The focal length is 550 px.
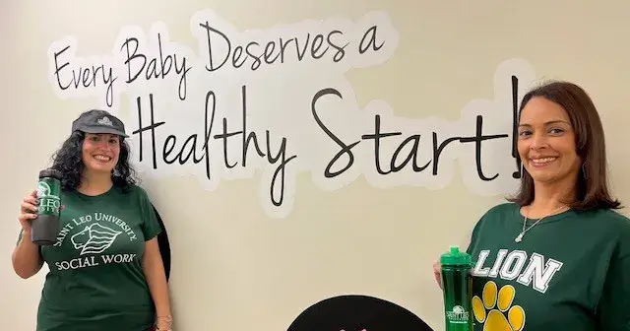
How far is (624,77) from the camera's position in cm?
146

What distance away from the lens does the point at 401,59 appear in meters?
1.71

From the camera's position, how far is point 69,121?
7.55 feet

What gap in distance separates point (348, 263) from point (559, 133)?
30.4 inches

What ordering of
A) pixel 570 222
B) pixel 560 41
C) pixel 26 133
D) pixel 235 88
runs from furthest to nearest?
pixel 26 133, pixel 235 88, pixel 560 41, pixel 570 222

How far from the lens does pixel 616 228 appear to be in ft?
3.98

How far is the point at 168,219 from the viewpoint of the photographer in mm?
2086

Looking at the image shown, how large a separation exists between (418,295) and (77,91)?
1.59 meters

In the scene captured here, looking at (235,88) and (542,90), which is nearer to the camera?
(542,90)

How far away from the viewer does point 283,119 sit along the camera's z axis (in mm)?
1888

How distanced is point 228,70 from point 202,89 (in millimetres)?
128

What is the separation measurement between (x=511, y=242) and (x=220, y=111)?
43.8 inches

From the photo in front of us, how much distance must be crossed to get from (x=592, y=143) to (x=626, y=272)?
0.30 m

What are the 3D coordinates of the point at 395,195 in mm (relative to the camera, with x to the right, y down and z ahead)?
(250, 94, 1718)

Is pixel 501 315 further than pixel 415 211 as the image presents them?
No

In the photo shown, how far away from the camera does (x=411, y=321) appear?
5.54 feet

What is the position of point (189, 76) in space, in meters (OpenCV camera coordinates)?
(-0.47, -0.33, 2.05)

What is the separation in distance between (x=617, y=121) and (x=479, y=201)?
0.42m

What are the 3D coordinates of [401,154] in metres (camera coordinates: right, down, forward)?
(0.27, -0.04, 1.71)

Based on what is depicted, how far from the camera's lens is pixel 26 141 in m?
2.42

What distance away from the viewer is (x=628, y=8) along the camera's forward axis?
57.3 inches

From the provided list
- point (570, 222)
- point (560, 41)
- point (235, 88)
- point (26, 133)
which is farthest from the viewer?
point (26, 133)

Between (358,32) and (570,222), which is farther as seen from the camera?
(358,32)
